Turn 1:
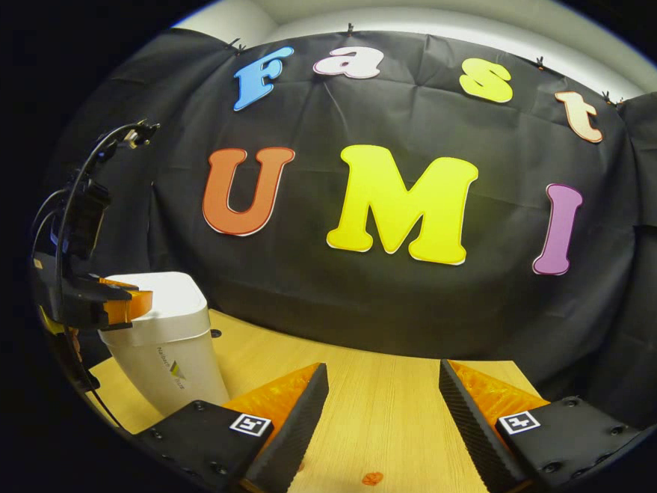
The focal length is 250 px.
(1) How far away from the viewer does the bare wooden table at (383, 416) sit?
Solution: 14.9 in
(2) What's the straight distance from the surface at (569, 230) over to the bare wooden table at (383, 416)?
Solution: 30.1 in
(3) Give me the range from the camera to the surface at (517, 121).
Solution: 19.0 in
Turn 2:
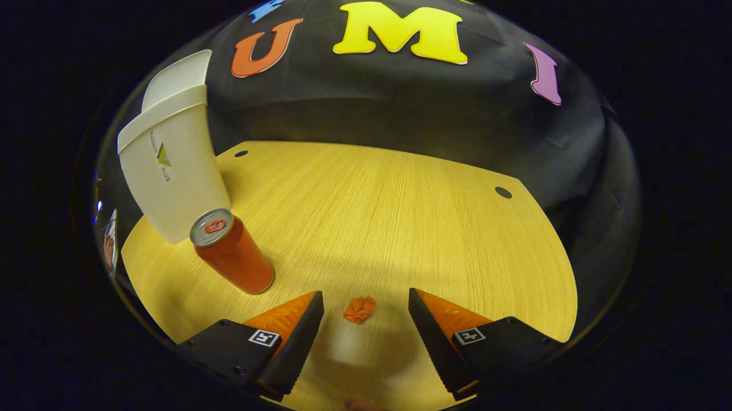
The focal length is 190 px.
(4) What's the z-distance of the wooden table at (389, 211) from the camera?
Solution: 12.4 in
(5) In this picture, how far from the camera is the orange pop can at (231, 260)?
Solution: 5.1 in
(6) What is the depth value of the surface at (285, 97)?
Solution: 17.1 in
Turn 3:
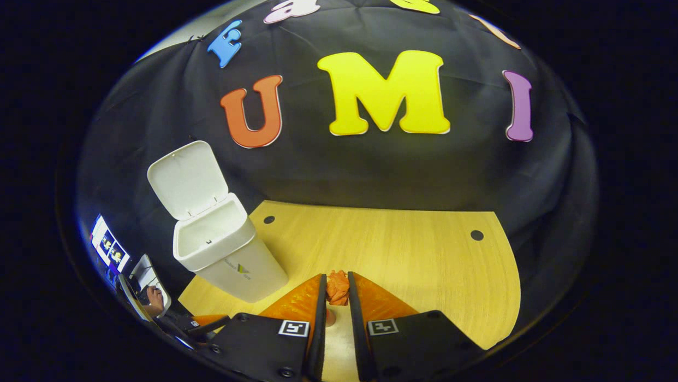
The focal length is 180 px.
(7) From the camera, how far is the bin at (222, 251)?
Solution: 10.4 in
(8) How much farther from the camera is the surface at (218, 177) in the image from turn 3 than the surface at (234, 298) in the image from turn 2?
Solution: 9.0 in
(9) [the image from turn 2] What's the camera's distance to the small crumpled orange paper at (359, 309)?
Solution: 6.7 in
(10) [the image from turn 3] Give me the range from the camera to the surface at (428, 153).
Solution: 18.8 in
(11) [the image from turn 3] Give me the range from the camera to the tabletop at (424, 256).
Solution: 18.1 in
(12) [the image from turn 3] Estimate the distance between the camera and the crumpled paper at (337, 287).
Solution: 4.5 in
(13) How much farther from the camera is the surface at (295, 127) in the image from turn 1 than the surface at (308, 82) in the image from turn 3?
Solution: 8.0 in
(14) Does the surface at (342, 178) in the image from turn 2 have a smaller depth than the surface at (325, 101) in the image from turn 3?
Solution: Yes
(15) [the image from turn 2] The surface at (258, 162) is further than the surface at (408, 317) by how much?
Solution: 11.4 in
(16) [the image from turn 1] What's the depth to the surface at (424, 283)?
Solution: 22.4 in
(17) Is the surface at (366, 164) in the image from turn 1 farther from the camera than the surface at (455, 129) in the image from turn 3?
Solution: Yes
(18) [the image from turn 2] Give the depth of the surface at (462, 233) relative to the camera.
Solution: 11.0 in
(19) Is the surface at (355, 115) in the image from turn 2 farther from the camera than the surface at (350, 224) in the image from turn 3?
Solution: No
